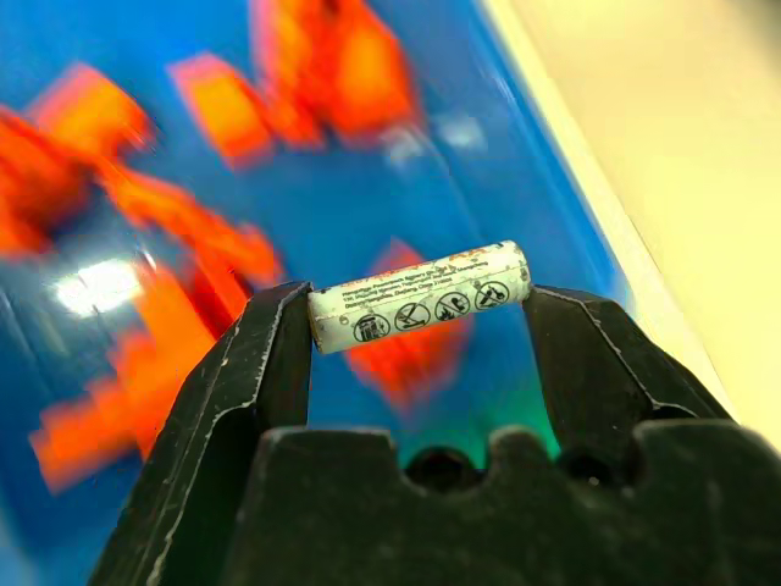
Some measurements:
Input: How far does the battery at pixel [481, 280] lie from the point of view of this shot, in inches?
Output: From the viewpoint of this photo, the battery at pixel [481, 280] is 4.0 inches away.
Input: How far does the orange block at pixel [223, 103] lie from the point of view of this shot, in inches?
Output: From the viewpoint of this photo, the orange block at pixel [223, 103] is 7.4 inches away.
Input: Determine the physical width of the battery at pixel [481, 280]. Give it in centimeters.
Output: Measured across, the battery at pixel [481, 280] comes to 1.3 centimeters.
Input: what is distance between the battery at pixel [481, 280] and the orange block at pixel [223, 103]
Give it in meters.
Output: In the real scene, the battery at pixel [481, 280] and the orange block at pixel [223, 103] are separated by 0.139 meters, point to point.
